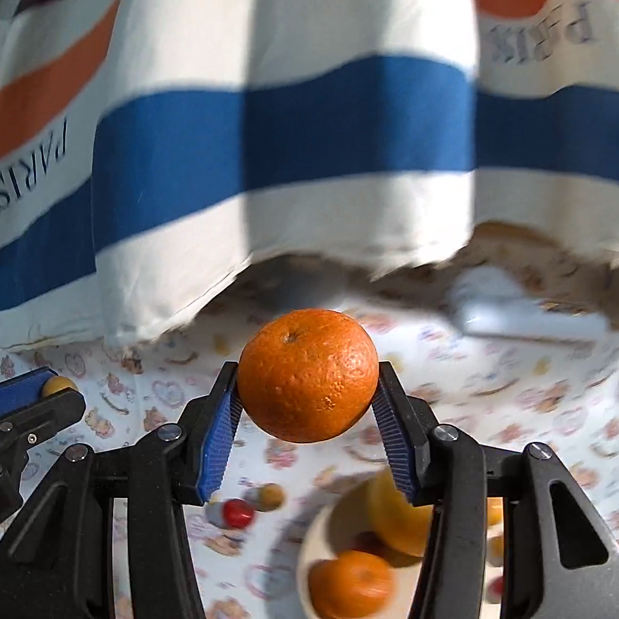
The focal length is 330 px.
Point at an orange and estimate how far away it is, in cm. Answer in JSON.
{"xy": [308, 371], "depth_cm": 9.3}
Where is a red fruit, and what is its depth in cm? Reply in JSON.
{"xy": [237, 513], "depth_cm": 19.5}
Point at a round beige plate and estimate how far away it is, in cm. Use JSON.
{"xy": [338, 523], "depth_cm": 19.2}
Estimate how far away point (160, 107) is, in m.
0.120
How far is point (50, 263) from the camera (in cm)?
20.2
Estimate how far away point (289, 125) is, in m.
0.173
